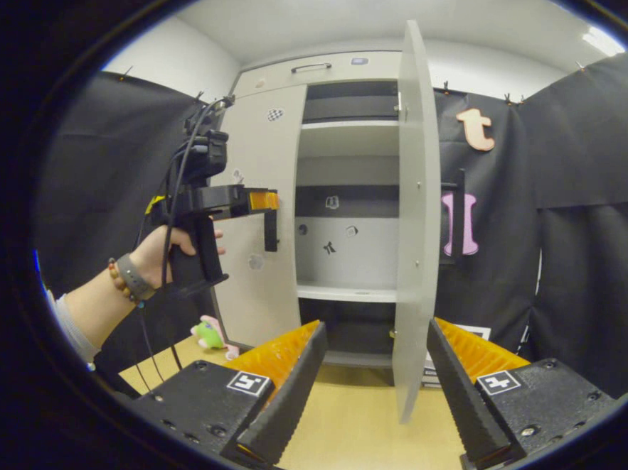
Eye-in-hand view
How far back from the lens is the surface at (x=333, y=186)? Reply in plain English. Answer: Roughly 75.2 centimeters from the viewpoint.
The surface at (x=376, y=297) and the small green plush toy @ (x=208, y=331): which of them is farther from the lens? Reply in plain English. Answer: My answer is the small green plush toy @ (x=208, y=331).
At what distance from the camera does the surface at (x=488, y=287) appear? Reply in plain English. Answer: About 83.2 centimeters from the camera.
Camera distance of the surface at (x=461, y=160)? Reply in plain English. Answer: Roughly 84.3 centimeters from the viewpoint.
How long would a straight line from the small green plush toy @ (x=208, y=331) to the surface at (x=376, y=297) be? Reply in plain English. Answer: It comes to 67.7 centimeters.
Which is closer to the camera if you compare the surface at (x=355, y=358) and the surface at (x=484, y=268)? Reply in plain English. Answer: Pretty sure it's the surface at (x=355, y=358).
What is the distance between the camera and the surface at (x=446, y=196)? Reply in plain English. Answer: The surface at (x=446, y=196) sits about 85.8 centimeters away.
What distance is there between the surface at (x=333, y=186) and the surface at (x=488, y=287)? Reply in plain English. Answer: Somewhere around 89.8 centimeters.
